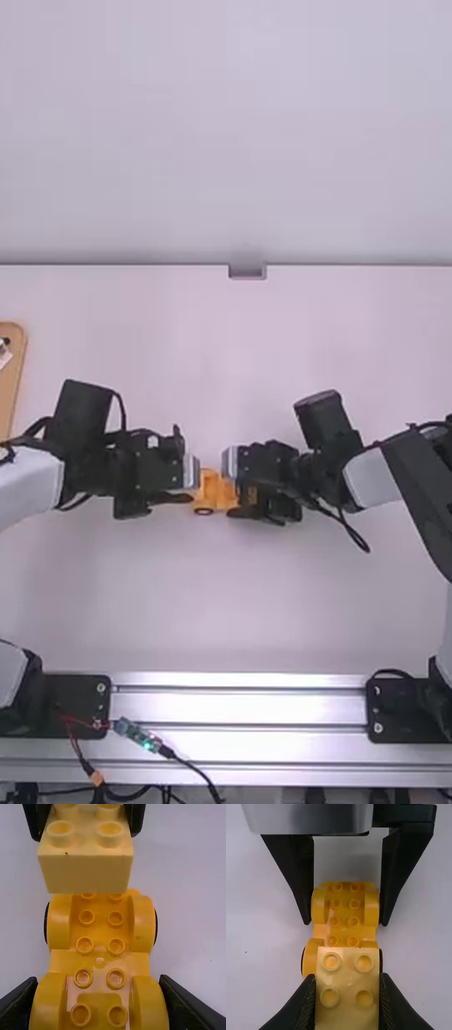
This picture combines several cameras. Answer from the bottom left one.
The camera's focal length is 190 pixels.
<question>In the wrist-mounted camera's picture, how far above or below the tool's aim does the block at (84, 872) appear?
A. down 59 millimetres
B. up 59 millimetres</question>
<answer>B</answer>
<question>Sideways, where's the block at (84, 872) compared to the fingertips, in mm?</question>
<answer>Left 5 millimetres</answer>
<question>Check the wrist cam and decide if the hand goes up or down to aim at the round-fendered chassis at (58, 963).
A. up
B. down</question>
<answer>A</answer>
